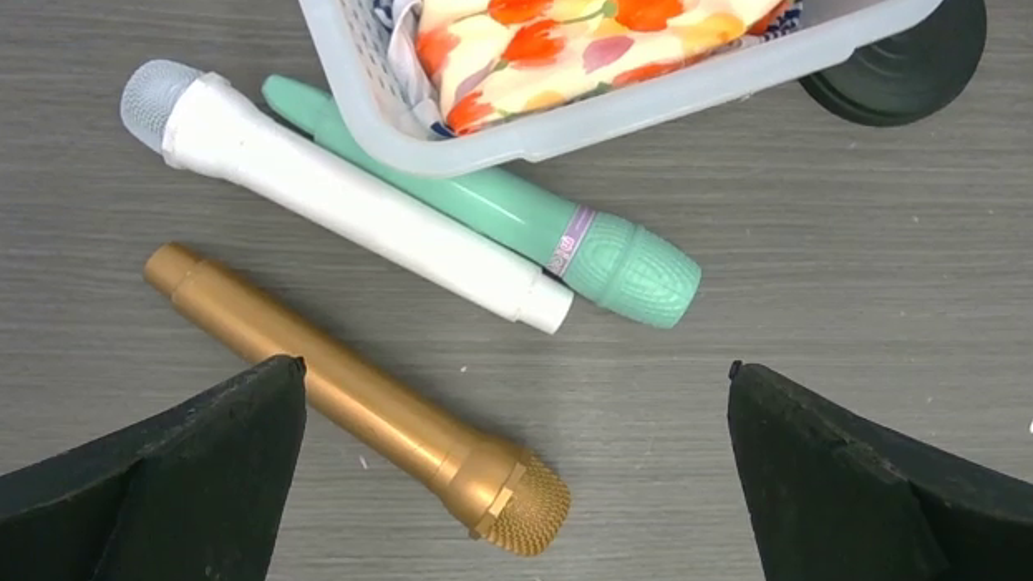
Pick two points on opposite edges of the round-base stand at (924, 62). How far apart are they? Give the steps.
Physical span: about 9.7 cm
Edge pixels: (836, 114), (985, 27)
Apparent span = sqrt((985 - 836)^2 + (114 - 27)^2) = 173 px
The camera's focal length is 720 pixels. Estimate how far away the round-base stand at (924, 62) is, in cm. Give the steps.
Distance = focal length * physical span / apparent span = 720 * 9.7 / 173 = 40.4 cm
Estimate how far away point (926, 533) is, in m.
0.076
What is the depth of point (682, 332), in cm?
38.3
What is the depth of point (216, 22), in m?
0.375
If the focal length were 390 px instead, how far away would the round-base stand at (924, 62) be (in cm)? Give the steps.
Distance = focal length * physical span / apparent span = 390 * 9.7 / 173 = 21.9 cm
